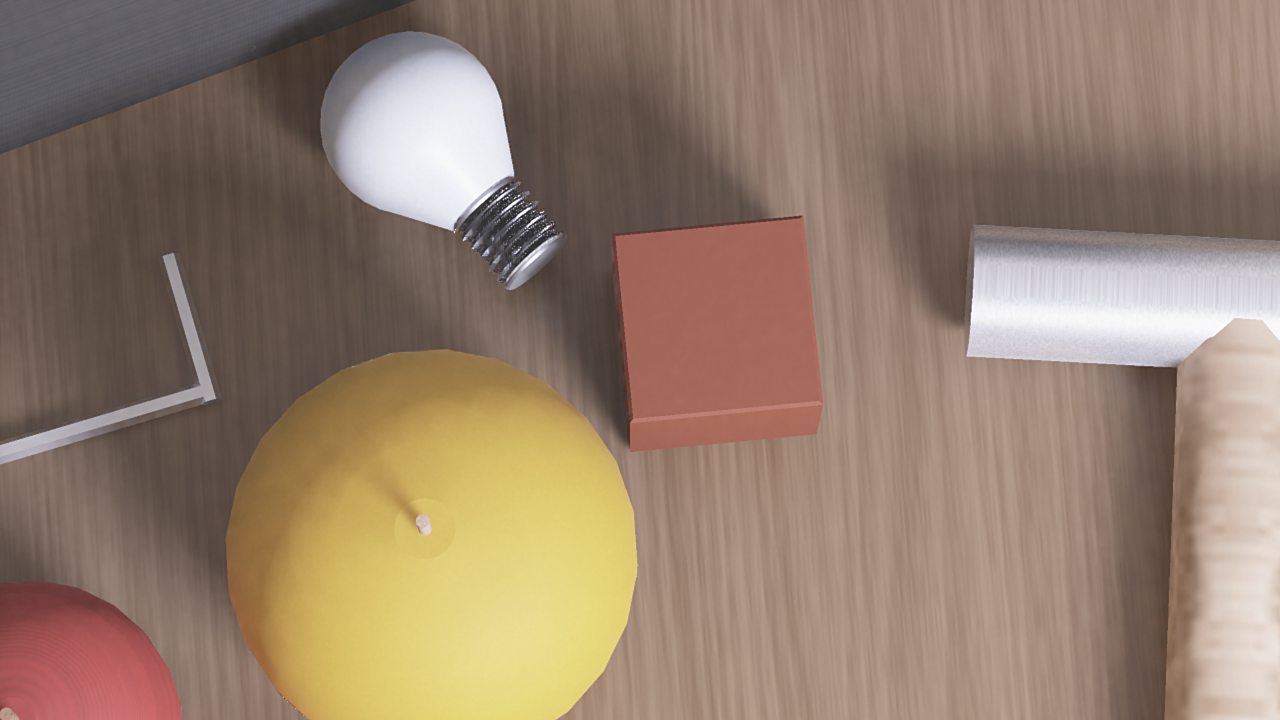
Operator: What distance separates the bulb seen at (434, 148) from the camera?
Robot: 1029 millimetres
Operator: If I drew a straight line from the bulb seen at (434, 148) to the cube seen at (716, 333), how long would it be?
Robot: 68 millimetres
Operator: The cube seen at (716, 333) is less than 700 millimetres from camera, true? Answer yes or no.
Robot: no
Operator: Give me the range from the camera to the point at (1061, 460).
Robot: 1053 millimetres
